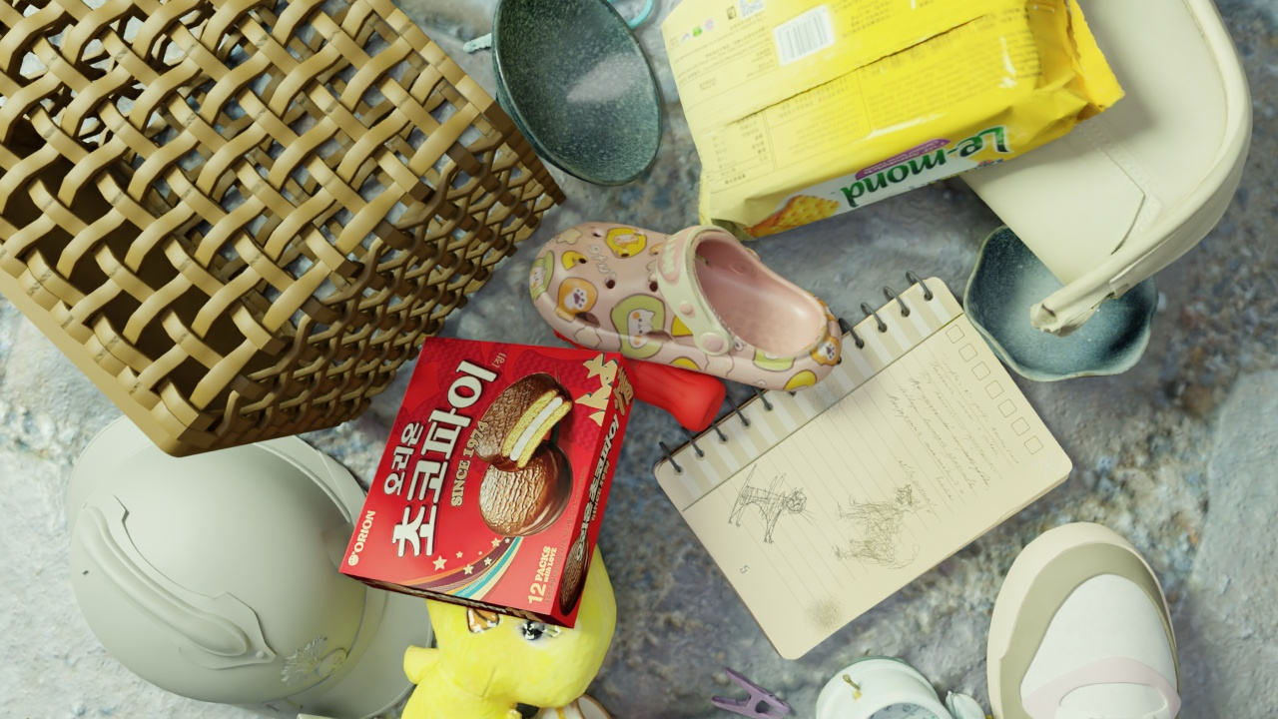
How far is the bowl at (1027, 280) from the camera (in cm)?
56.4
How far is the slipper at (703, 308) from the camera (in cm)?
55.4
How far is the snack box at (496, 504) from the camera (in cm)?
53.7
